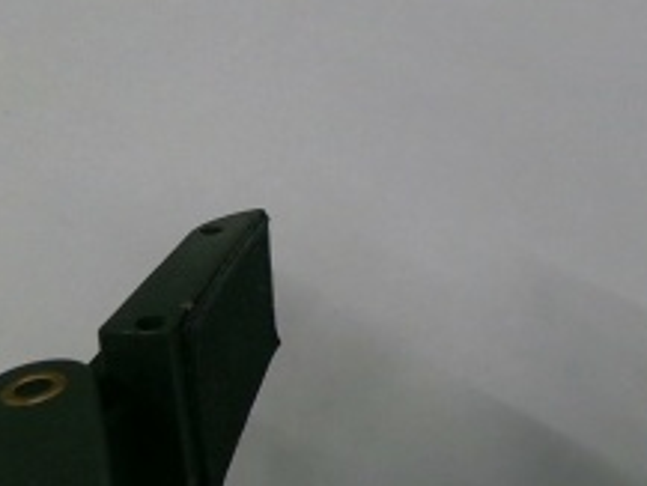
**Question:** Guess how far point <436, 16> is from the lens. Use meters.
**Answer:** 0.19

**Question:** Tell which is farther away: point <55, 299> or point <105, 386>.
**Answer:** point <55, 299>

**Question:** What's the z-distance of point <547, 377> from the camera? Use meters.
**Answer:** 0.12

**Question:** I'm trying to figure out if point <177, 409> or point <380, 299> is closer to the camera. Which?
**Answer:** point <177, 409>

**Question:** Is point <284, 49> less than 0.09 m away from where the picture was taken?
**Answer:** No.

